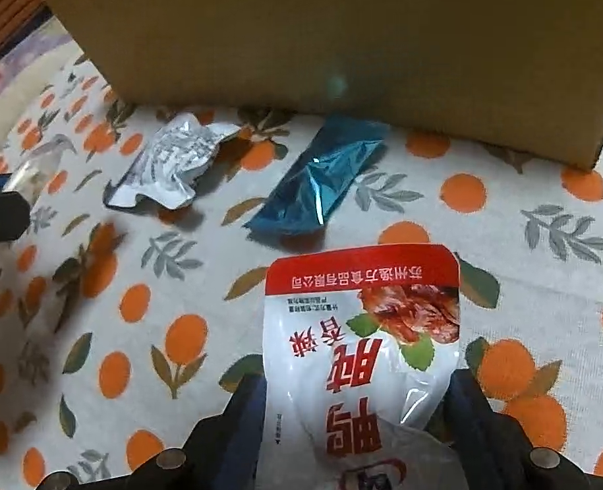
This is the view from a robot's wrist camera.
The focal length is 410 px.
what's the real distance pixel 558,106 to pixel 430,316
Approximately 91mm.

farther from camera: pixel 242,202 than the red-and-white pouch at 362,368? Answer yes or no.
Yes.

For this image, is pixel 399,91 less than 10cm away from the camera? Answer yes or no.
No.

